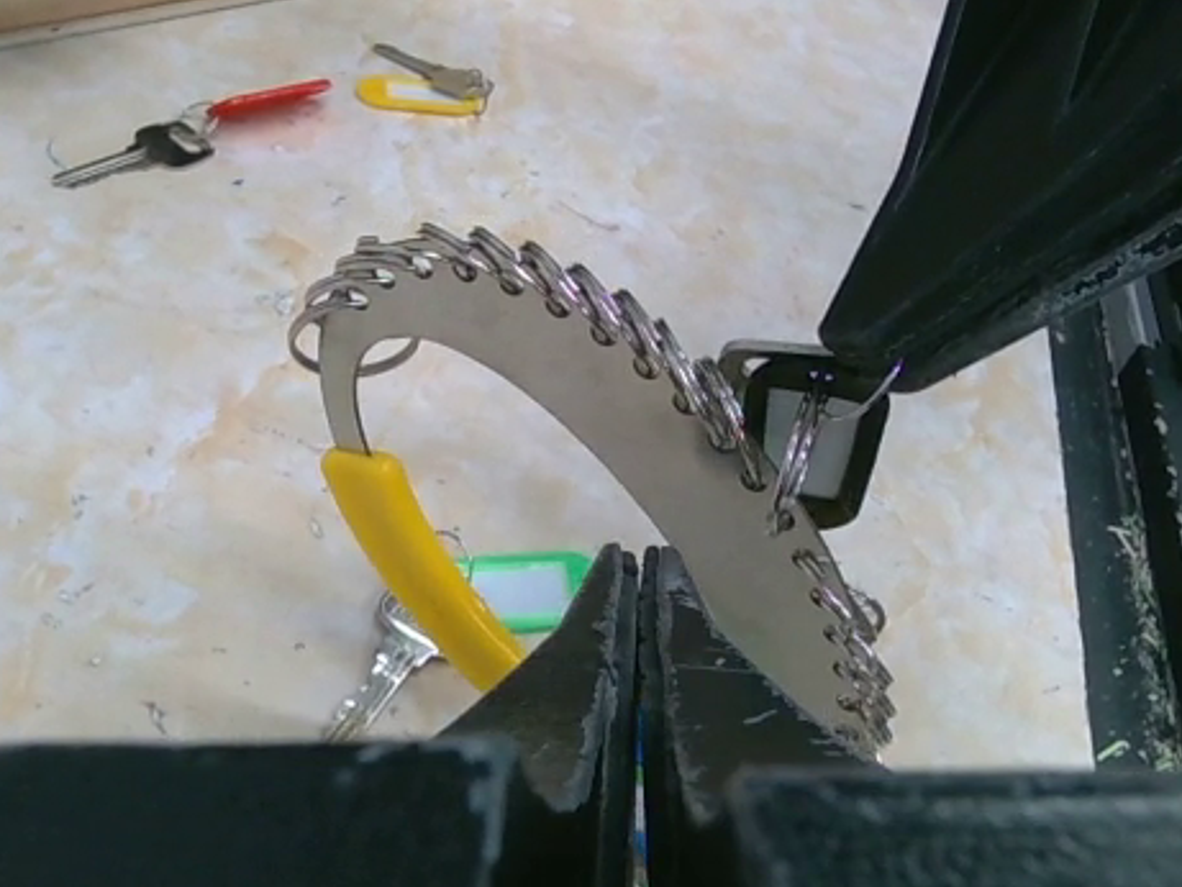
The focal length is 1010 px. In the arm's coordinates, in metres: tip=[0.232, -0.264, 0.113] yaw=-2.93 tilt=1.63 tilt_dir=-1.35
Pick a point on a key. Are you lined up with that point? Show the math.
Key: at (175, 147)
Spot straight below the gripper: (558, 842)
Error right in the picture ≈ -0.152 m
Error up in the picture ≈ 0.222 m
Picture right, in the arm's axes = (cos(yaw), sin(yaw)) = (cos(-2.93), sin(-2.93)) = (-0.978, -0.210)
Picture up, in the arm's axes = (-sin(yaw), cos(yaw)) = (0.210, -0.978)
Move = error right × picture right + error up × picture up = -0.152 × (-0.978, -0.210) + 0.222 × (0.210, -0.978) = (0.195, -0.185) m
New position = tip + move = (0.232, -0.264) + (0.195, -0.185) = (0.427, -0.449) m
Length of the move = √(0.195² + (-0.185)²) = 0.269 m
Lined up (within 0.02 m)? 0.269 ≥ 0.02, so no
